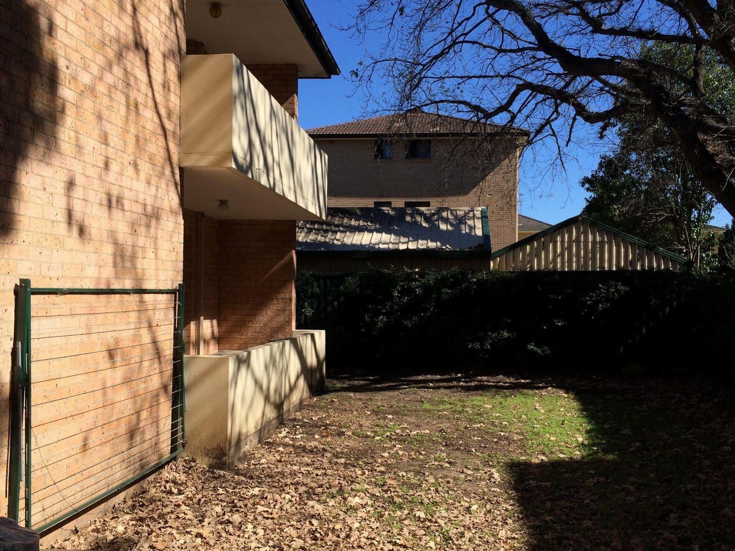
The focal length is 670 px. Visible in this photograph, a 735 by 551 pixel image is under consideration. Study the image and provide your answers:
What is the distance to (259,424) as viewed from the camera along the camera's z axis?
8.45 metres

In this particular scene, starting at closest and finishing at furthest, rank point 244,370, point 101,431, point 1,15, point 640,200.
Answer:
point 1,15 < point 101,431 < point 244,370 < point 640,200

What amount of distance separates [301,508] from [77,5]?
4.60 meters

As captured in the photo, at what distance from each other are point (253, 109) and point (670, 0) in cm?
844

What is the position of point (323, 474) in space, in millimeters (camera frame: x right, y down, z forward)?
(-478, 2188, 7371)

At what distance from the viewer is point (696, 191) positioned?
23.2m

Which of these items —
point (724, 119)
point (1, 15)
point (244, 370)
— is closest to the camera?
point (1, 15)

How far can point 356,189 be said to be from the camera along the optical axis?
31817 millimetres

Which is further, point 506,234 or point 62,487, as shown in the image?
point 506,234

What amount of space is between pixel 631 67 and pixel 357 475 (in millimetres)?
8341

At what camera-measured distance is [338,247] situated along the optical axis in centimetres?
1810

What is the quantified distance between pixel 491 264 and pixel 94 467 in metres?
16.2

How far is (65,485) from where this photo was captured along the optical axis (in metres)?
4.78

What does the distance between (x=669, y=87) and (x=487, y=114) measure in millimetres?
3731

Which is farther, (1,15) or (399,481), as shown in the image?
(399,481)

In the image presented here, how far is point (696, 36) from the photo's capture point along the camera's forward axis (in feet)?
37.9

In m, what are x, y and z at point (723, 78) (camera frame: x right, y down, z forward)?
(9.41, -5.21, 17.81)

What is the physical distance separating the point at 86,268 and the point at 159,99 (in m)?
2.05

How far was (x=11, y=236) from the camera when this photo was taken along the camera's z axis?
419cm

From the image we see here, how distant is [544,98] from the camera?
47.0 feet

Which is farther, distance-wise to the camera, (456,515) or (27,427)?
(456,515)

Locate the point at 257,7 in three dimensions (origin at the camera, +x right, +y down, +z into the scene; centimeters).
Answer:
(-153, -373, 942)

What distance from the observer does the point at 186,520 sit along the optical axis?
559cm
